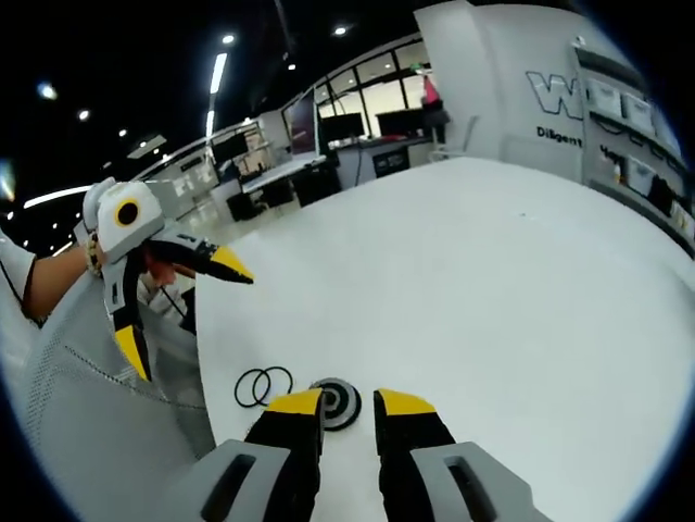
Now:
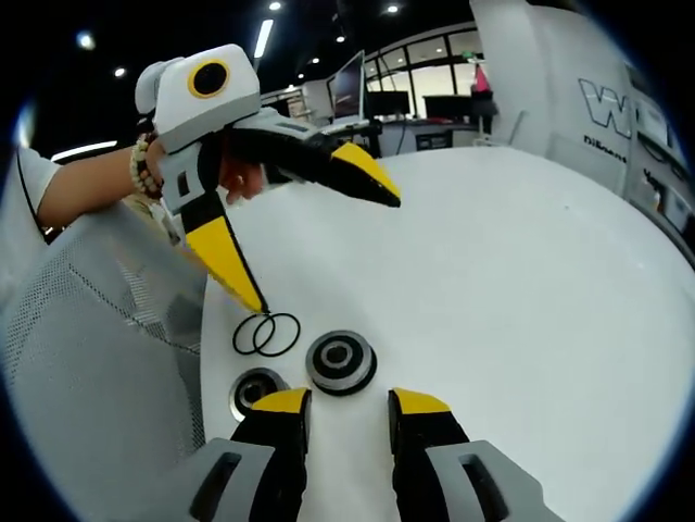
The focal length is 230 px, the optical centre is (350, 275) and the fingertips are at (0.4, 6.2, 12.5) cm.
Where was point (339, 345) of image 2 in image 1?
[328, 391]
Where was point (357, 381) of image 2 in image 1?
[347, 418]
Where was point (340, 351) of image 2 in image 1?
[330, 396]
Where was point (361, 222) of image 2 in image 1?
[329, 257]
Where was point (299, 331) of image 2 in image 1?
[291, 382]
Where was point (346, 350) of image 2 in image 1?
[335, 395]
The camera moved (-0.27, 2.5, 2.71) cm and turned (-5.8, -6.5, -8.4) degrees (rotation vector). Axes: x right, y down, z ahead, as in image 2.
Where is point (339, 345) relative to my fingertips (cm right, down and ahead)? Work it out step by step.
Match in image 1: (328, 391)
Lens distortion: too large to triangulate
Depth by eye ≈ 14.0 cm
Right of the camera = (x - centre x) * depth / focal length = (339 - 350) * 14.0 / 230 = -0.7 cm
Down from the camera = (y - centre y) * depth / focal length = (345 - 275) * 14.0 / 230 = 4.3 cm
Offset = (right, down, depth) - fingertips = (-0.7, 4.3, 14.0) - (0.4, 6.2, 12.5) = (-1.1, -1.9, 1.5) cm
Would closing now pinch that exact spot? maybe
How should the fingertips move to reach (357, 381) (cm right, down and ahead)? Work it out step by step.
Match in image 1: (347, 418)
Lens distortion: too large to triangulate
Depth by eye ≈ 12.4 cm
Right of the camera ≈ 0.4 cm
Down from the camera ≈ 6.2 cm
Offset = (right, down, depth) - fingertips = (0.4, 6.2, 12.4) - (0.4, 6.2, 12.5) = (0.0, 0.0, -0.1) cm
Would closing now pinch that exact spot? yes
